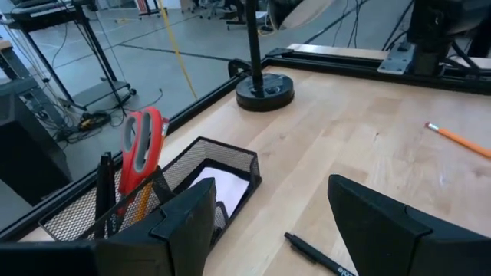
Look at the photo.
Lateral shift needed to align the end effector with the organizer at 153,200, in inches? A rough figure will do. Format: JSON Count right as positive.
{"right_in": -4}
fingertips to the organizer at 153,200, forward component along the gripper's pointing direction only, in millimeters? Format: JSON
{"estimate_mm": 134}
